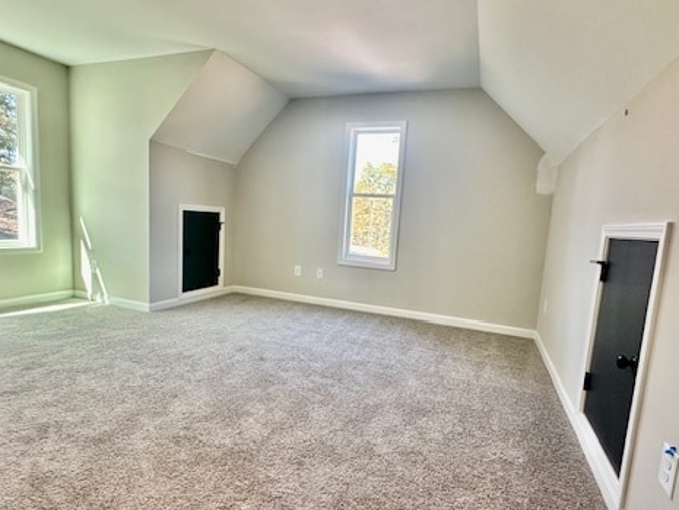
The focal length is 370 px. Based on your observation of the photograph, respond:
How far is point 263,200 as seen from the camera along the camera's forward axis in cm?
506

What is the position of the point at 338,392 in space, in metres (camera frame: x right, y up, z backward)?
(-0.01, -0.93, -2.49)

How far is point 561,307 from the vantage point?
114 inches

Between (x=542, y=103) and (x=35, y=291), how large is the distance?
5.42 m

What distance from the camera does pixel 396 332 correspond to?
3.85 meters

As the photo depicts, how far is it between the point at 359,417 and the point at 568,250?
81.0 inches

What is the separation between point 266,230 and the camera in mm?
5094

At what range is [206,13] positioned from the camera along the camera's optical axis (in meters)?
2.86

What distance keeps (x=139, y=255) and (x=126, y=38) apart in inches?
82.7

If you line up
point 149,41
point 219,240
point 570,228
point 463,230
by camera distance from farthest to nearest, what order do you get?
1. point 219,240
2. point 463,230
3. point 149,41
4. point 570,228

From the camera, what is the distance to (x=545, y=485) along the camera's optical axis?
1.67m

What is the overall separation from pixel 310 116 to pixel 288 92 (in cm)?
37

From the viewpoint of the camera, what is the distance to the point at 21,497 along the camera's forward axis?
4.74ft

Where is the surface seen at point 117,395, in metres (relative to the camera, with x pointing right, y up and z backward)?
(-1.36, -0.87, -2.28)

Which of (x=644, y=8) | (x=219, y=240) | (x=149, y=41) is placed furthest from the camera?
(x=219, y=240)

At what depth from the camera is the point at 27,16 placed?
3180mm

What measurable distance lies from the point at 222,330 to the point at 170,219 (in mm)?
1547

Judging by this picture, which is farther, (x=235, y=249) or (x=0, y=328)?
(x=235, y=249)

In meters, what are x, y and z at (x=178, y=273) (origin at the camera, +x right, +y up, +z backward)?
(-1.92, -0.24, -4.47)

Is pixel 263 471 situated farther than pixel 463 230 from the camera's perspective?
No

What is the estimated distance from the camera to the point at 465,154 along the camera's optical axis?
4073 millimetres

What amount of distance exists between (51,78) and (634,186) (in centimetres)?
544

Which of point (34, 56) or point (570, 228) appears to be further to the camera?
point (34, 56)
